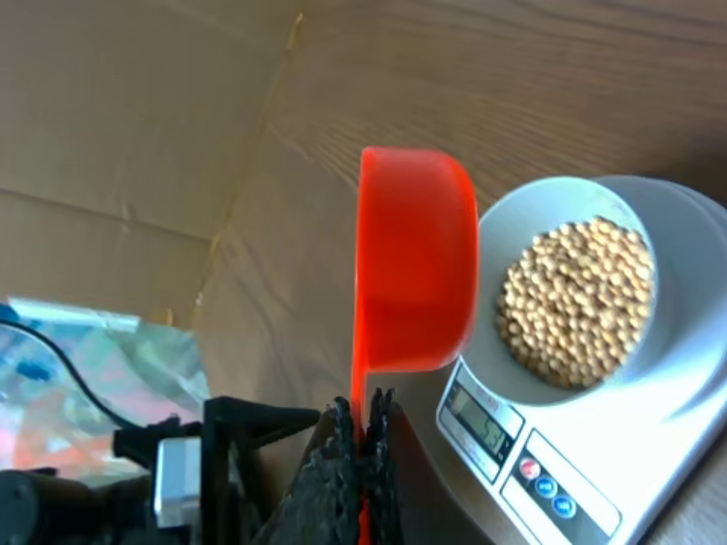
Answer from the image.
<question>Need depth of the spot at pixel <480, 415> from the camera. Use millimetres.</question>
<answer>Roughly 348 millimetres.</answer>
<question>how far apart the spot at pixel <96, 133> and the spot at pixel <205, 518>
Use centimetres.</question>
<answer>Looks like 75.0 centimetres.</answer>
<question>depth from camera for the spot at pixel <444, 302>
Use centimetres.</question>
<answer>It's roughly 9.9 centimetres from the lens.</answer>
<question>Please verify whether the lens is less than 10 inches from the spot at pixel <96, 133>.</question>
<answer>no</answer>
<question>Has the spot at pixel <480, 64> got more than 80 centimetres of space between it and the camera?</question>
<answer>no</answer>
